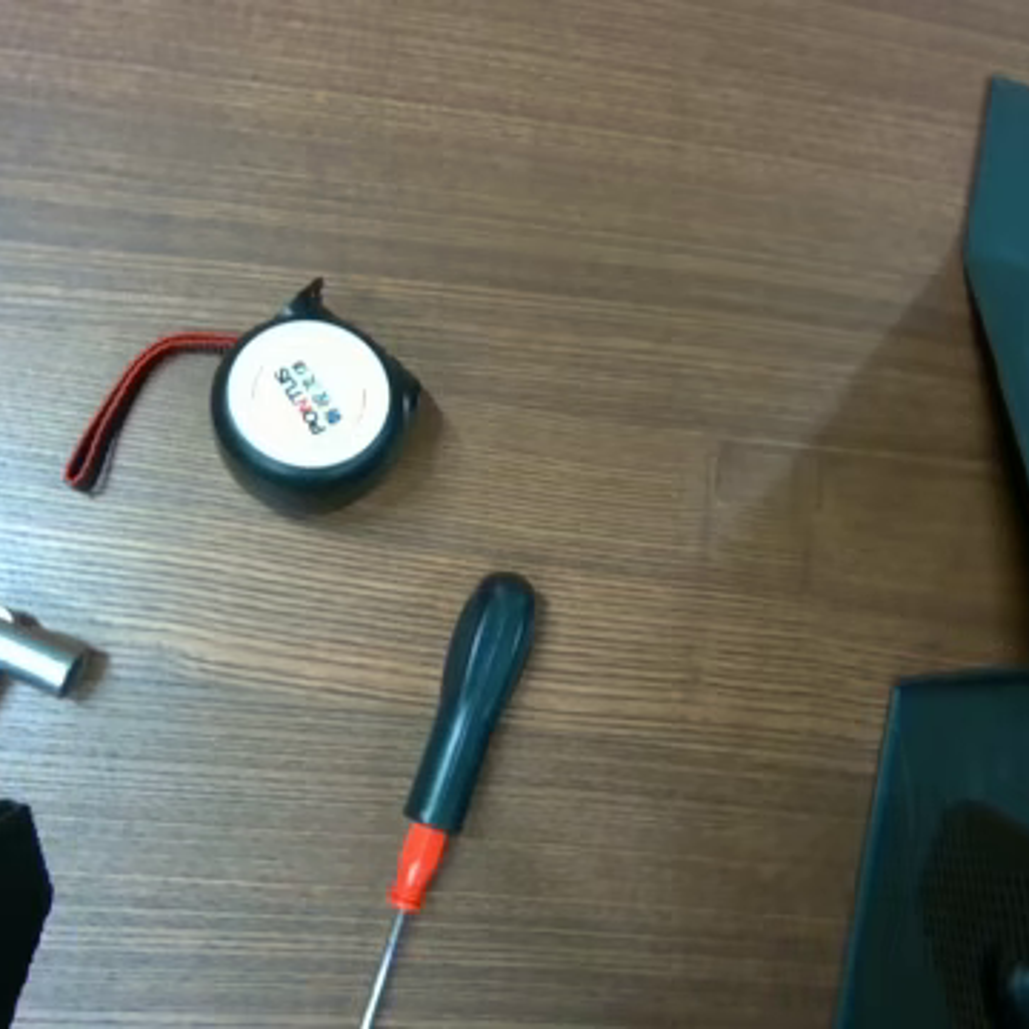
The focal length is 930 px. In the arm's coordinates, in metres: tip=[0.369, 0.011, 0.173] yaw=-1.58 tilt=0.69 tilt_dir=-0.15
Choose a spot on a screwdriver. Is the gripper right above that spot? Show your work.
Screwdriver: at (493, 638)
Spot straight below the gripper: (409, 769)
Offset right in the image ~ 0.023 m
Offset up in the image ~ 0.038 m
Image right, in the arm's axes = (cos(yaw), sin(yaw)) = (cos(-1.58), sin(-1.58)) = (-0.009, -1.000)
Image up, in the arm's axes = (-sin(yaw), cos(yaw)) = (1.000, -0.009)
Move = offset right * image right + offset up * image up = 0.023 * (-0.009, -1.000) + 0.038 * (1.000, -0.009) = (0.038, -0.023) m
New position = tip + move = (0.369, 0.011) + (0.038, -0.023) = (0.407, -0.012) m
Length of the move = sqrt(0.038**2 + (-0.023)**2) = 0.044 m
Lined up (within 0.02 m)? 0.044 >= 0.02, so no
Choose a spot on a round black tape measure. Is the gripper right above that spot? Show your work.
Round black tape measure: at (312, 398)
Spot straight below the gripper: (409, 769)
Offset right in the image ~ -0.031 m
Offset up in the image ~ 0.101 m
Image right, in the arm's axes = (cos(yaw), sin(yaw)) = (cos(-1.58), sin(-1.58)) = (-0.009, -1.000)
Image up, in the arm's axes = (-sin(yaw), cos(yaw)) = (1.000, -0.009)
Move = offset right * image right + offset up * image up = -0.031 * (-0.009, -1.000) + 0.101 * (1.000, -0.009) = (0.101, 0.030) m
New position = tip + move = (0.369, 0.011) + (0.101, 0.030) = (0.470, 0.041) m
Length of the move = sqrt(0.101**2 + 0.030**2) = 0.105 m
Lined up (within 0.02 m)? 0.105 >= 0.02, so no
